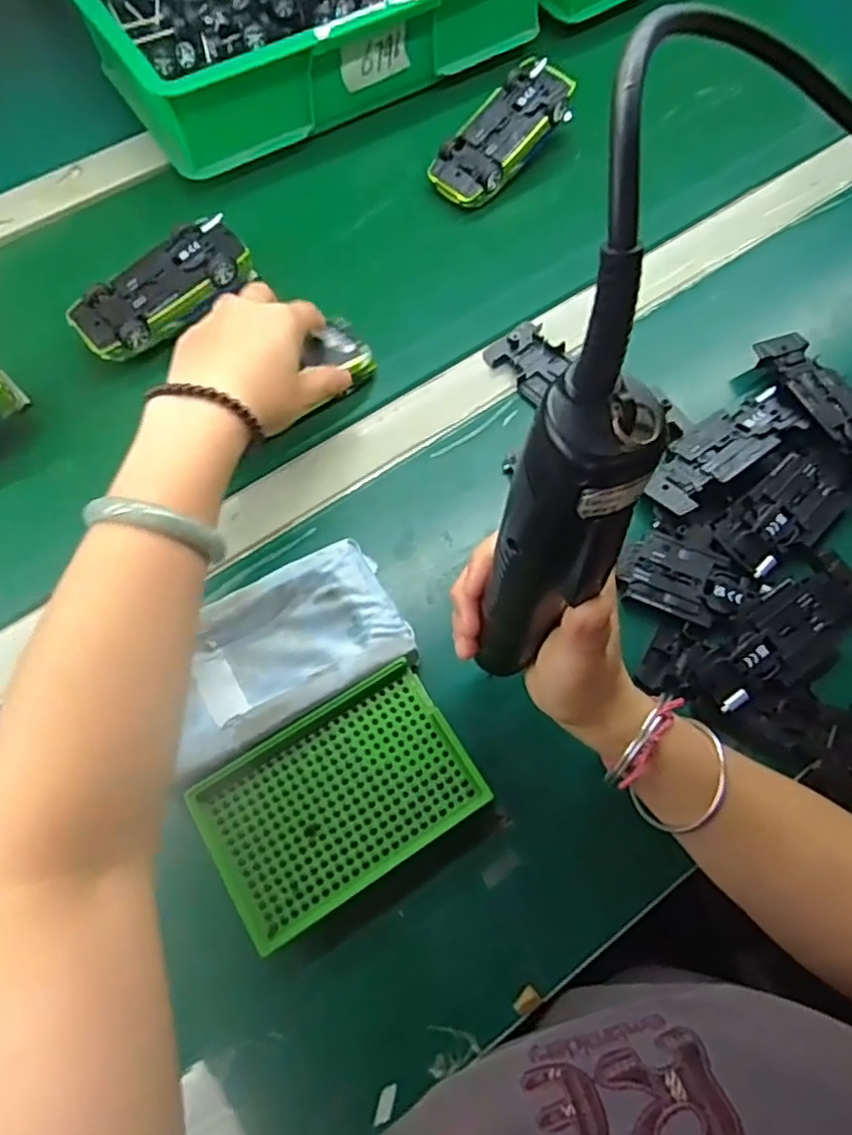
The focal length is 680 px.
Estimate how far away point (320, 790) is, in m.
0.36
